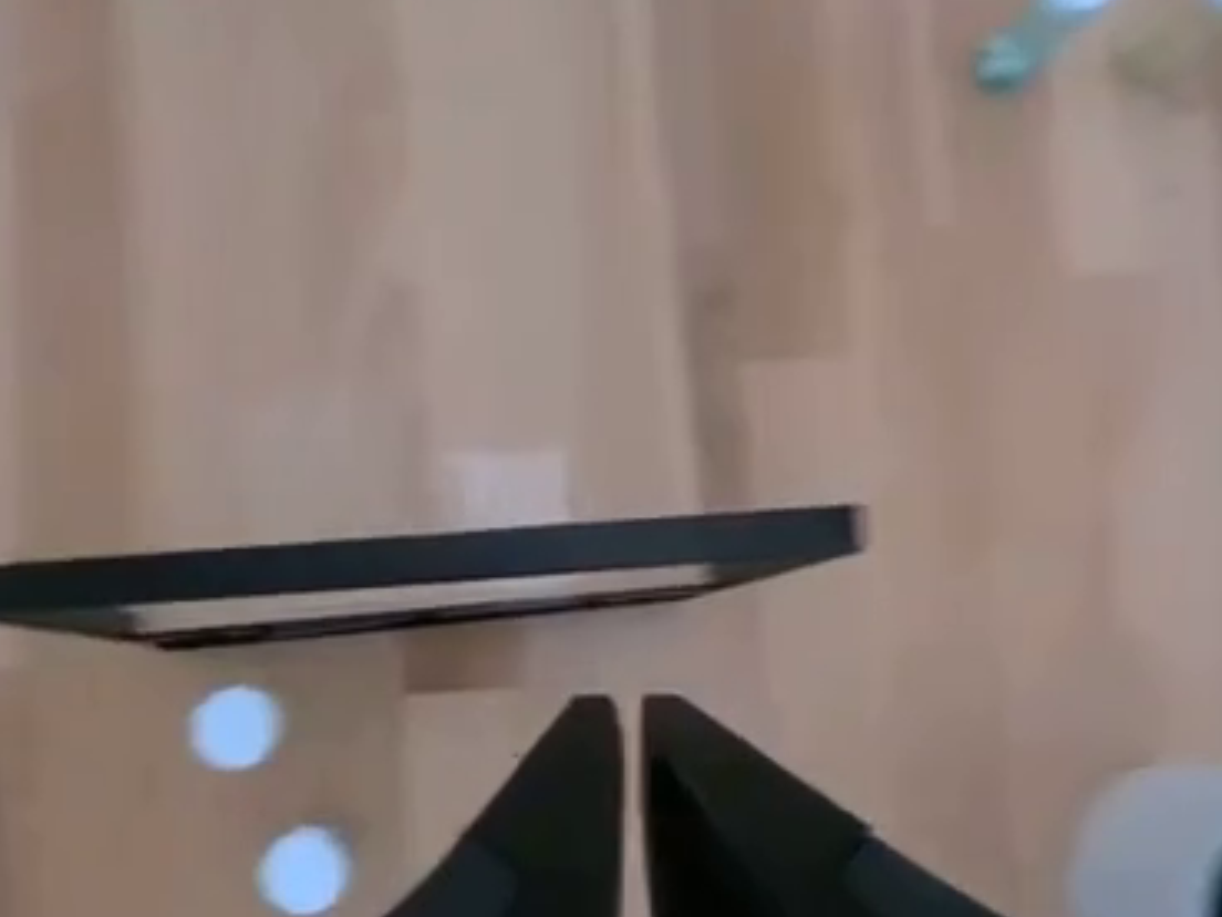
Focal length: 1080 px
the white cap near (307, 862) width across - 28 mm
